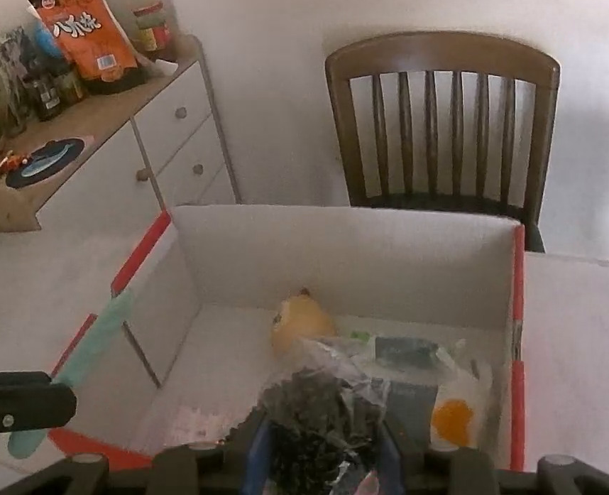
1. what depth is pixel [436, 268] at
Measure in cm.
38.3 centimeters.
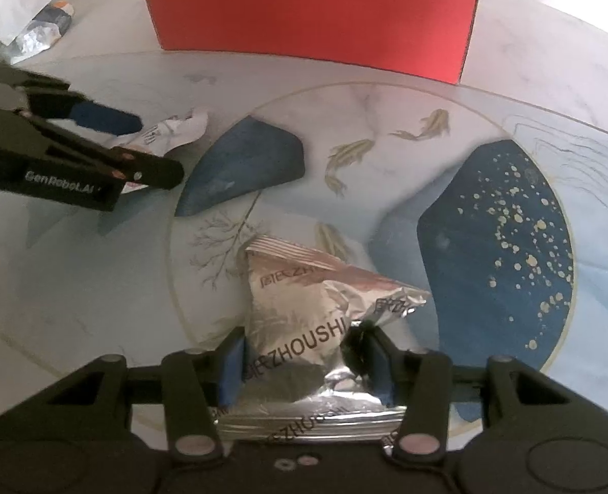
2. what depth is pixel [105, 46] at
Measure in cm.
35.3 centimeters.
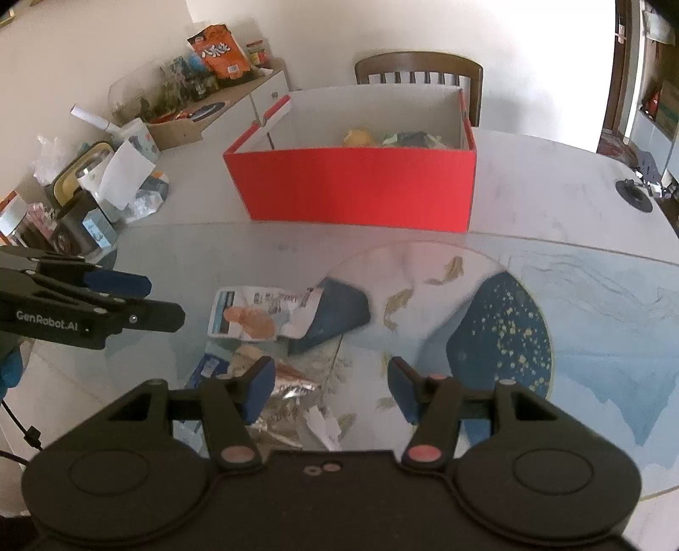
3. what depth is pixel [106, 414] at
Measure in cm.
6.2 centimeters.
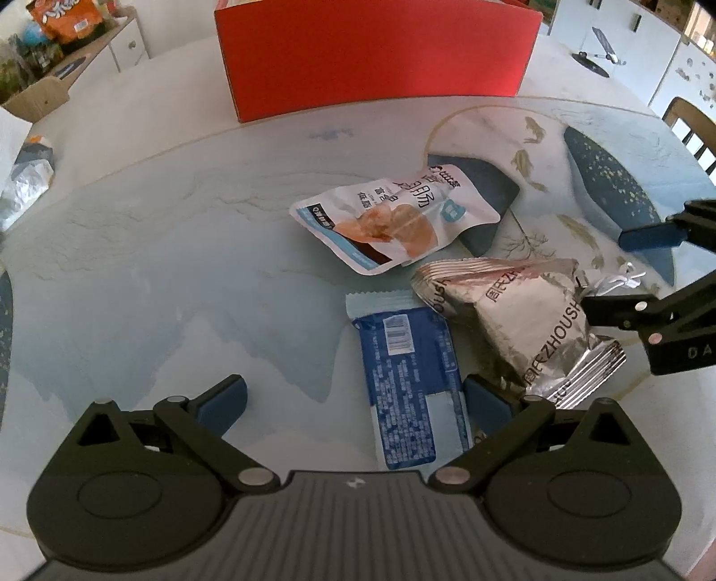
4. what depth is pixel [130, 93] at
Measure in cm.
30.1 centimeters.
